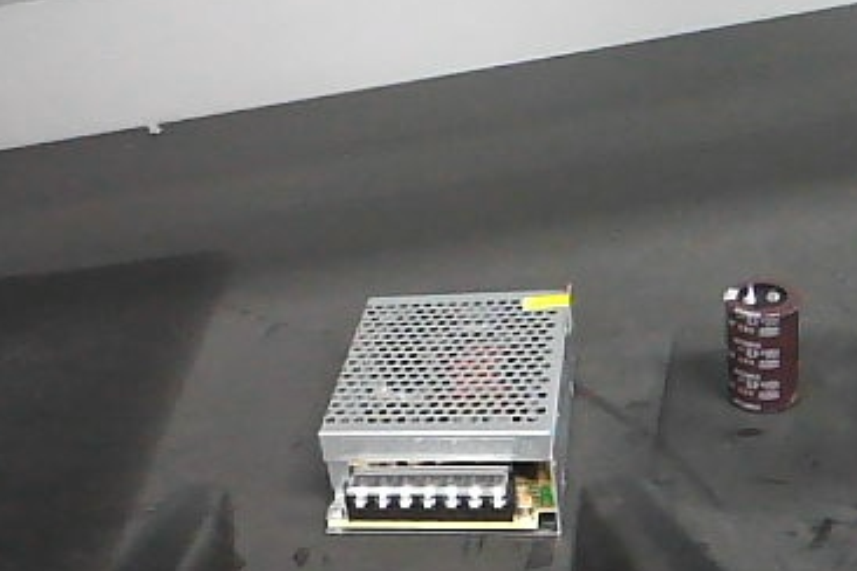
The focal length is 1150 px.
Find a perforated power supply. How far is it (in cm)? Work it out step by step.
Position in the image: (446, 422)
Edges: (329, 410), (568, 413)
Apparent size = √((568 − 329)² + (413 − 410)²) = 239 px
Physical size ≈ 9.9 cm
Depth = focal length × physical size ÷ apparent size = 1150 × 9.9 ÷ 239 = 47.6 cm
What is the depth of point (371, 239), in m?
0.702
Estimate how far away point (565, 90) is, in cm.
86.6
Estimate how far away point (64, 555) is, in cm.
49.1
